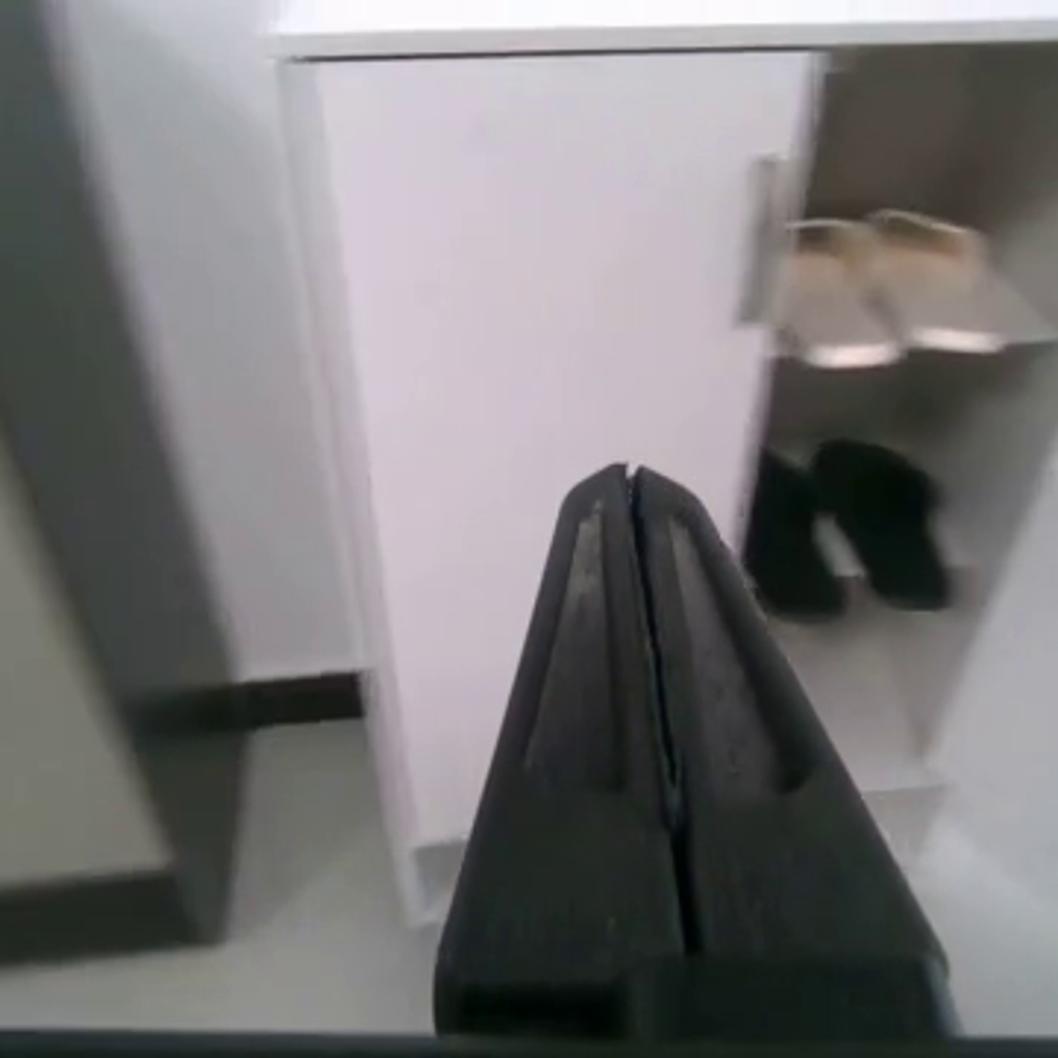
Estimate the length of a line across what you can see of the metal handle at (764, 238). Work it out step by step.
Actual span ≈ 9.1 cm
Edges: (757, 326), (771, 156)
Span in pixels = √((771 − 757)² + (326 − 156)²) = 171 px
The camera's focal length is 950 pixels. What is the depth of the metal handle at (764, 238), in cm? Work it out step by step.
Distance = focal length × actual span ÷ span in pixels = 950 × 9.1 ÷ 171 = 50.6 cm
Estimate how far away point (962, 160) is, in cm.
73.7
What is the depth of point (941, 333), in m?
0.617
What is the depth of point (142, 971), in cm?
83.6
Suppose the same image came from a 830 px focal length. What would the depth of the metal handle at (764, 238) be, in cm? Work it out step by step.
Distance = focal length × actual span ÷ span in pixels = 830 × 9.1 ÷ 171 = 44.2 cm
